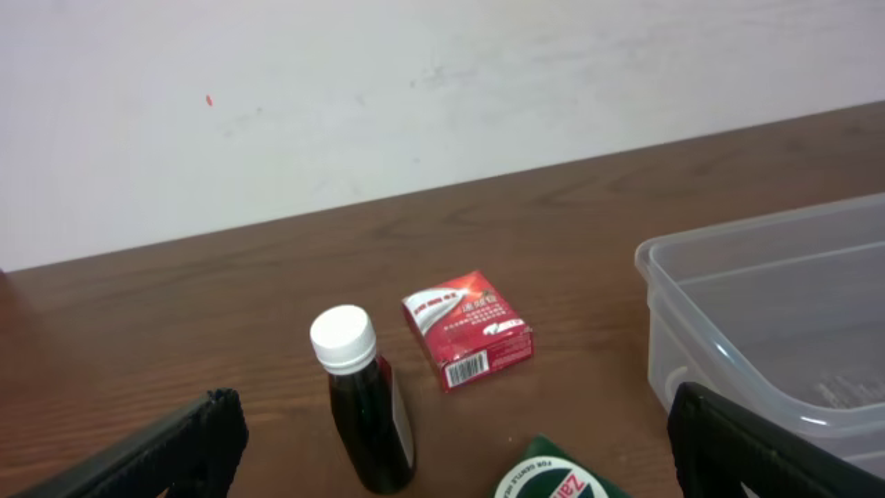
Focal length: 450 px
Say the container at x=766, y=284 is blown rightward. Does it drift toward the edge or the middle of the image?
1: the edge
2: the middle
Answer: 1: the edge
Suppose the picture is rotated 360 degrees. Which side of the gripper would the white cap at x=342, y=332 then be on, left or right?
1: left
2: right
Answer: 1: left
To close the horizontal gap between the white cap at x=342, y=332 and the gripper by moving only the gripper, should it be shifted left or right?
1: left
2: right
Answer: 1: left
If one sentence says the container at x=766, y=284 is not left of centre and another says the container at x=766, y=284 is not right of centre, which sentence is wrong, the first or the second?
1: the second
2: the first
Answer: 1: the second
